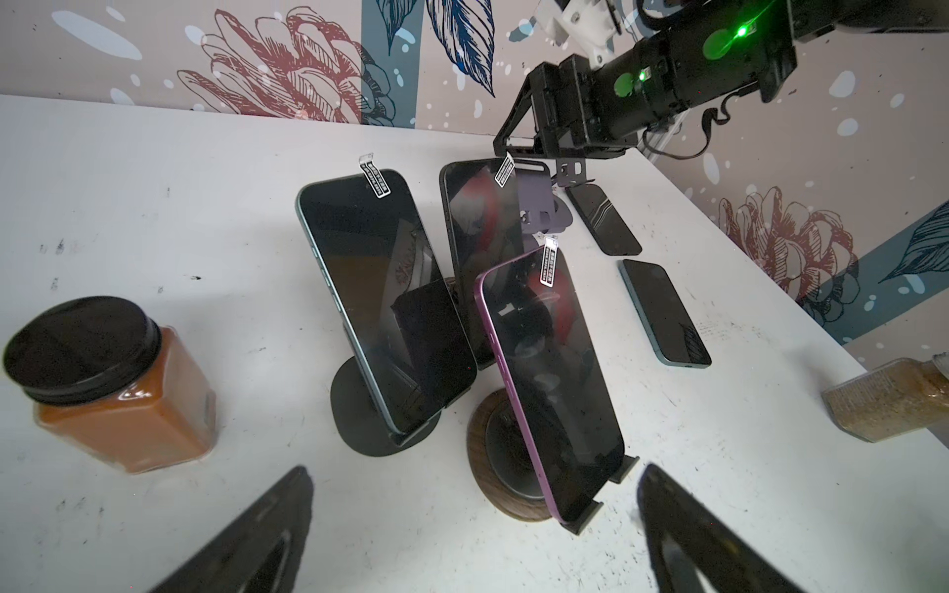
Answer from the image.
Measure how far the black stand at pixel (x=361, y=425) and the purple-edged phone at pixel (x=532, y=316) are from each other.
a: 149 mm
b: 230 mm
c: 97 mm
Answer:
a
What is the length of the purple-edged phone at pixel (x=532, y=316) at its widest or tallest, whichever is longer?
a: 81 mm
b: 44 mm
c: 273 mm
d: 149 mm
Answer:
d
How far from the camera would you say the purple-edged phone at pixel (x=532, y=316) is?
a: 195 mm
b: 354 mm
Answer:
a
how far away is the black stand at pixel (x=361, y=425) from the camera in this shot
a: 471 mm
b: 245 mm
c: 127 mm
Answer:
b
